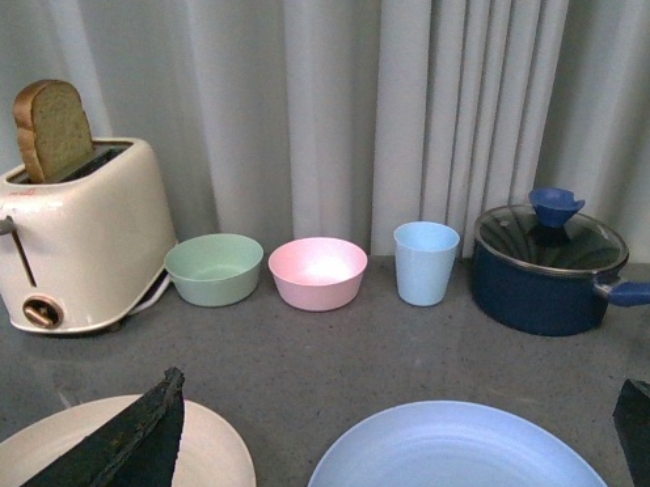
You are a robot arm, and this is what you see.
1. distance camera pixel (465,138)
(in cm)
63.5 centimetres.
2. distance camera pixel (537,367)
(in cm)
51.5 centimetres.
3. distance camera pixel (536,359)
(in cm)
52.5 centimetres.
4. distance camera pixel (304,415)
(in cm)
46.3 centimetres.
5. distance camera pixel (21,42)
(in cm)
67.5 centimetres.
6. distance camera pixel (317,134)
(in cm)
64.7 centimetres.
